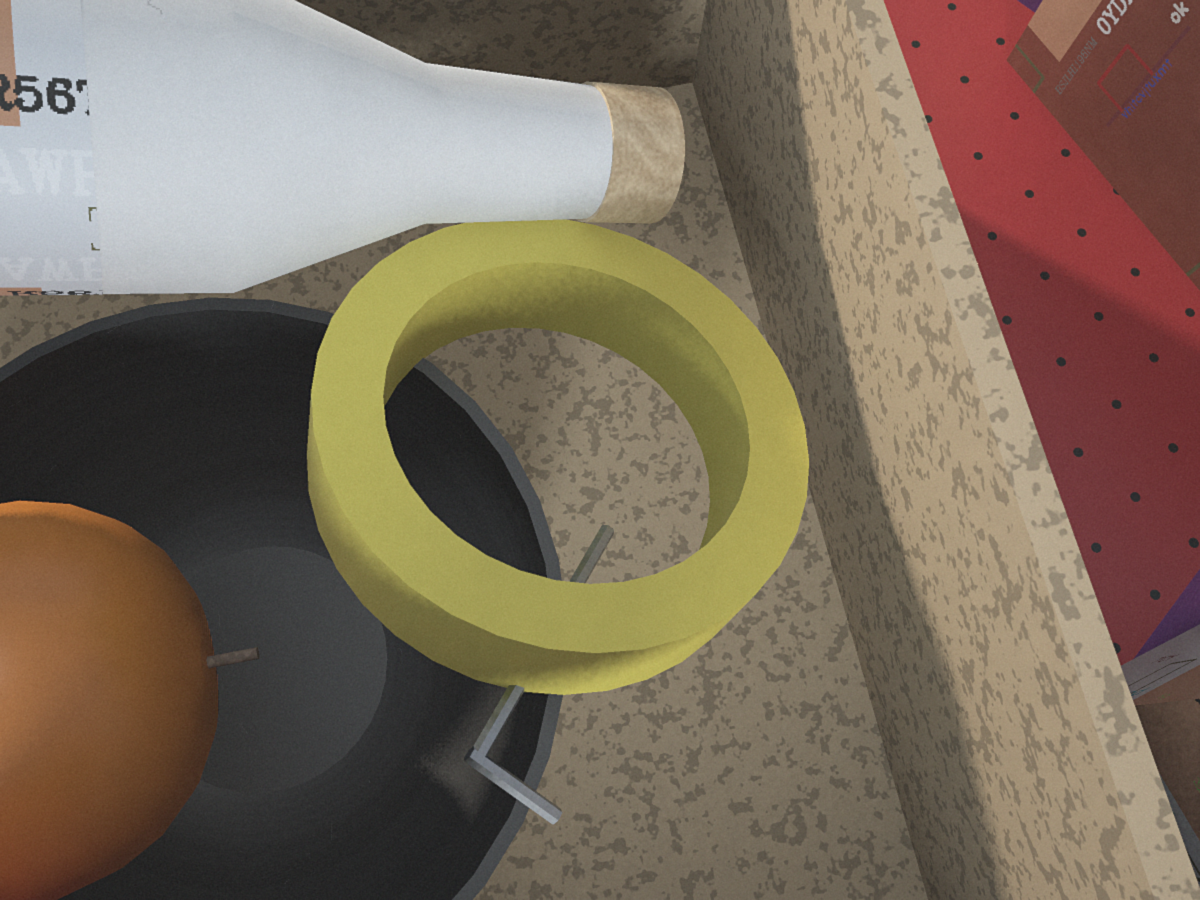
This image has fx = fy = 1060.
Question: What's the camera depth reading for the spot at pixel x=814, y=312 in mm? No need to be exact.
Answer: 255 millimetres.

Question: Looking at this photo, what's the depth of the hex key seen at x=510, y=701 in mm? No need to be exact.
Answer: 202 millimetres.

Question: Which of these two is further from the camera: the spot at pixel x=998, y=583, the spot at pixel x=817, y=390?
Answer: The spot at pixel x=817, y=390.

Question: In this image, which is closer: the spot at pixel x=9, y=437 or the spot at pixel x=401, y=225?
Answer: The spot at pixel x=401, y=225.

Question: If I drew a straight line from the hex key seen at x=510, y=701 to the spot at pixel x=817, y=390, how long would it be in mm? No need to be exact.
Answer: 115 millimetres.

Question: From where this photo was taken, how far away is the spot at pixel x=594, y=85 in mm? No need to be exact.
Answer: 227 millimetres.

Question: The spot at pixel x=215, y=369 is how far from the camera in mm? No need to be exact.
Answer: 259 millimetres.

